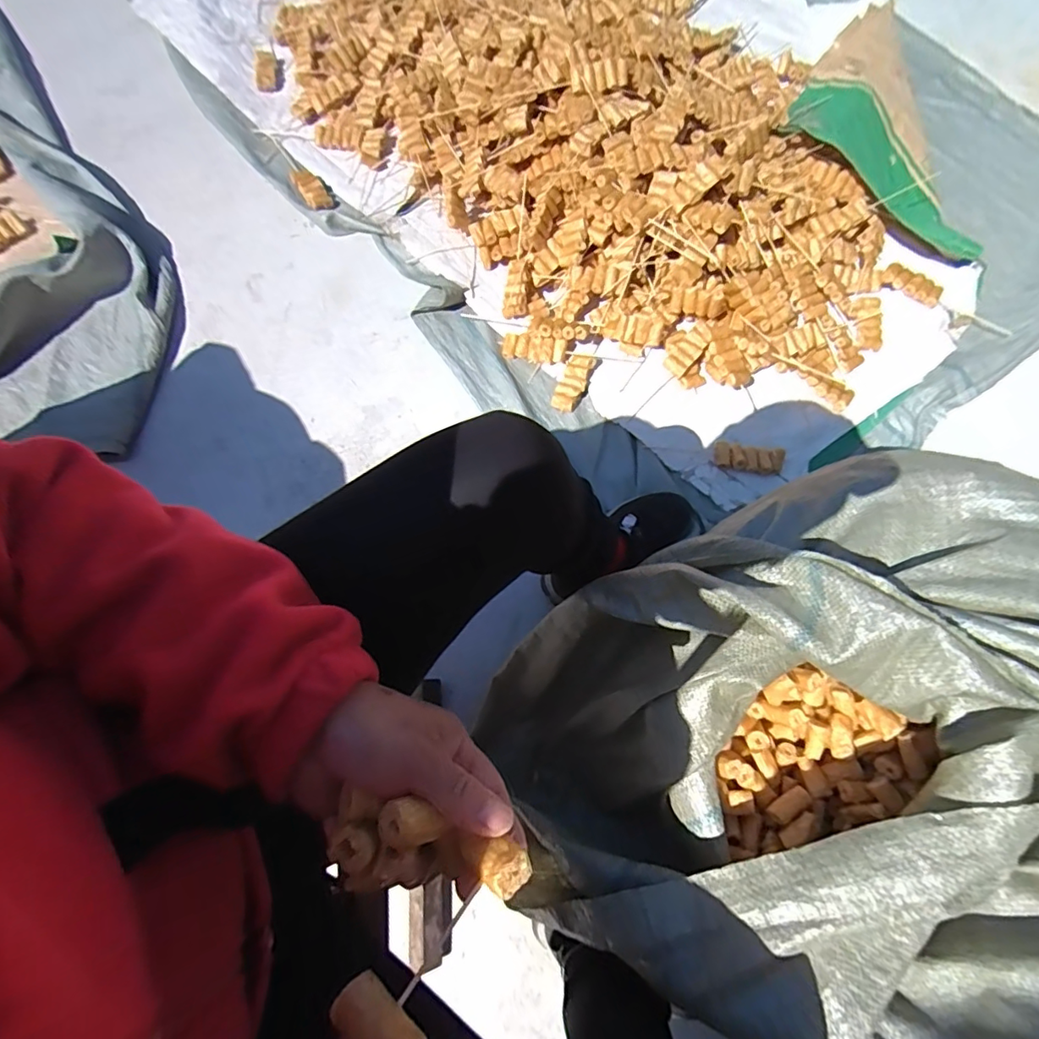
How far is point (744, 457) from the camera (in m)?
0.804
